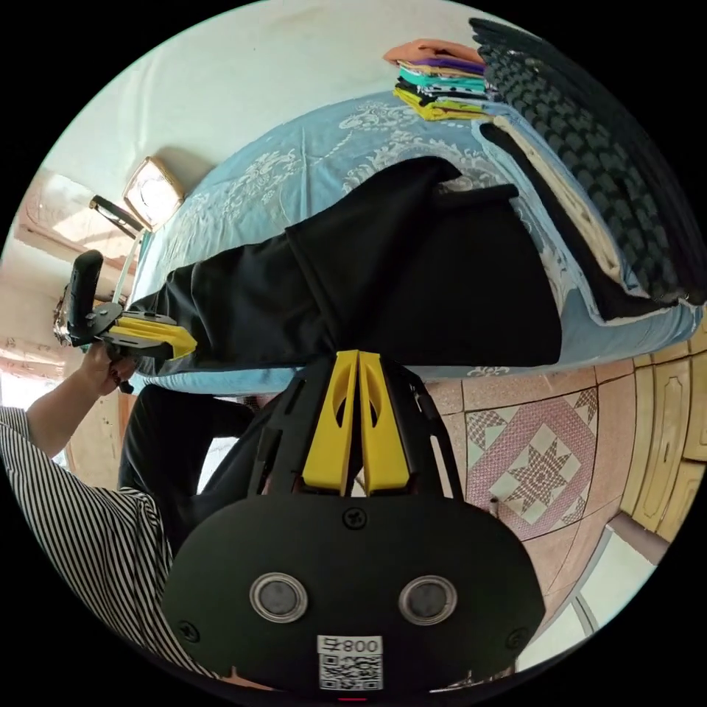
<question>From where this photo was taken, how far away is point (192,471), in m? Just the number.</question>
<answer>0.444</answer>
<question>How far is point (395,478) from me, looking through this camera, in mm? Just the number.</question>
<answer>61</answer>
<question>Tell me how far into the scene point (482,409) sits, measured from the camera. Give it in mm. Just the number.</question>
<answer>844</answer>
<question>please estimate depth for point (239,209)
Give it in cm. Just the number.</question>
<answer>43.3</answer>
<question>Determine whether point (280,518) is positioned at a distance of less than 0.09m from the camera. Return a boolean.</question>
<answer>true</answer>
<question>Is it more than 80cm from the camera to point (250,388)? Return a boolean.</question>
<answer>false</answer>
